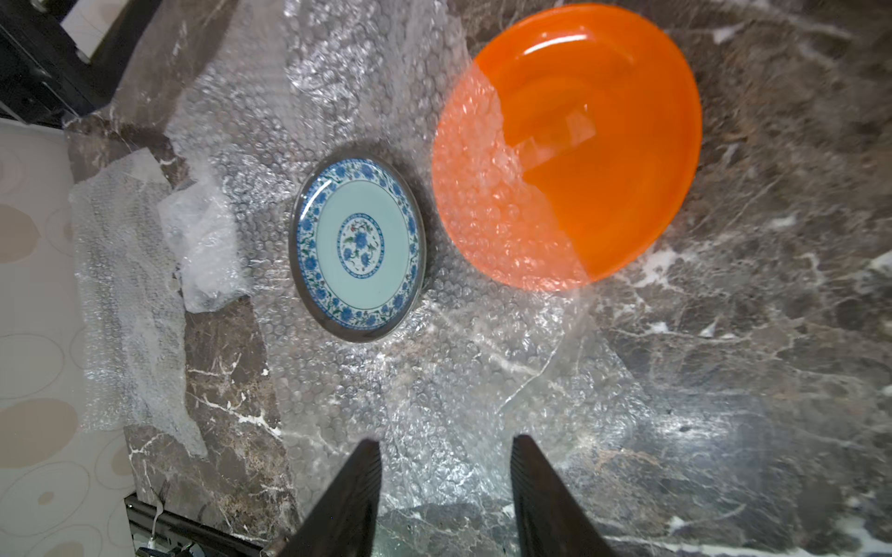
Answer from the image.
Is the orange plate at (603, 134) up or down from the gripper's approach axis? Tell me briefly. Move the gripper up.
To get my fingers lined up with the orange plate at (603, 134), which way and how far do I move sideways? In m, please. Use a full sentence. With respect to the gripper tips, the lateral displacement of the orange plate at (603, 134) is 0.090 m to the right.
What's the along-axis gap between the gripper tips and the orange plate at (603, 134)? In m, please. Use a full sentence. The remaining forward travel before the fingers are even with the orange plate at (603, 134) is 0.133 m.
